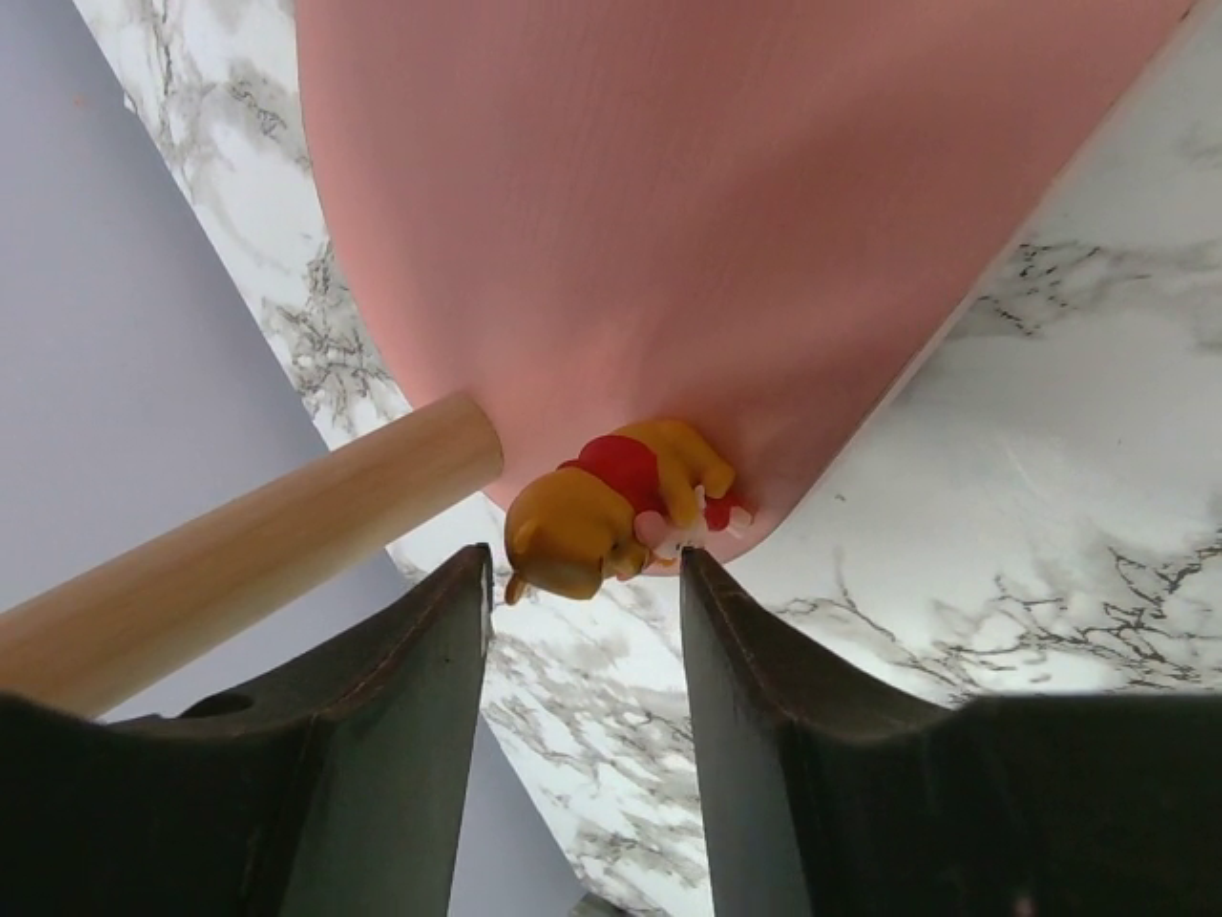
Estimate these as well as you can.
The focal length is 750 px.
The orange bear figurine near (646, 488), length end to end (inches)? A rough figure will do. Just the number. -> 2
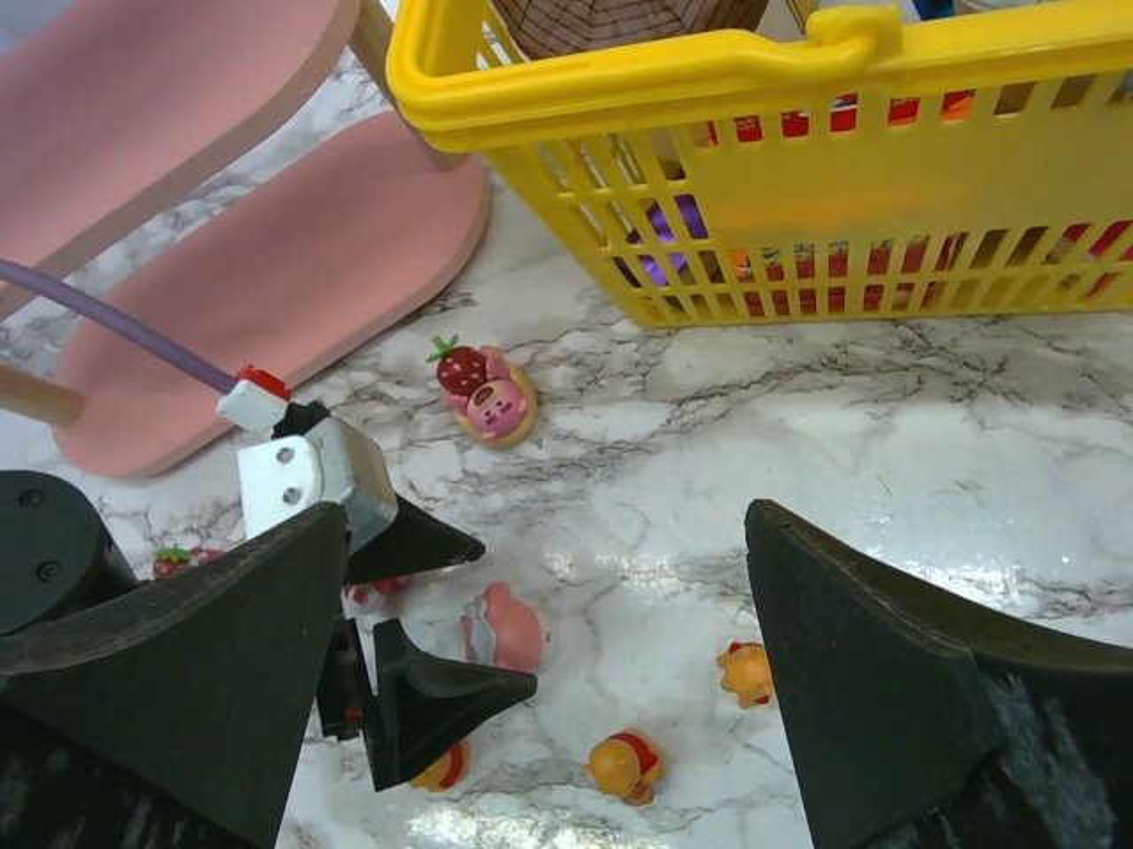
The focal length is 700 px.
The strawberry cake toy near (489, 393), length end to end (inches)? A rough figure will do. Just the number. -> 3
